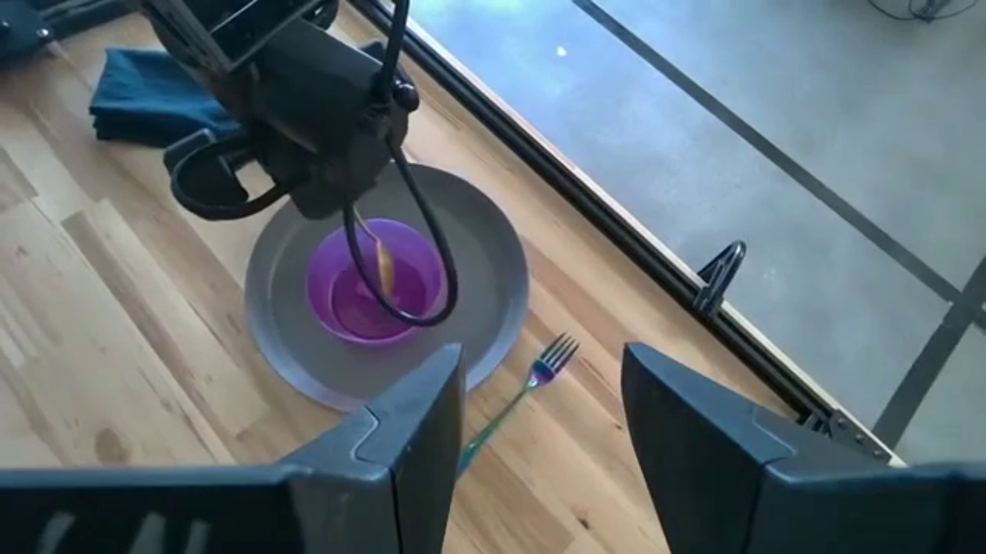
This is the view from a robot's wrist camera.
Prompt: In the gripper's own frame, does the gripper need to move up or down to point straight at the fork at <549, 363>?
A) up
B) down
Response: B) down

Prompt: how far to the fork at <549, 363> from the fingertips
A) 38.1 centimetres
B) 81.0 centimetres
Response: A) 38.1 centimetres

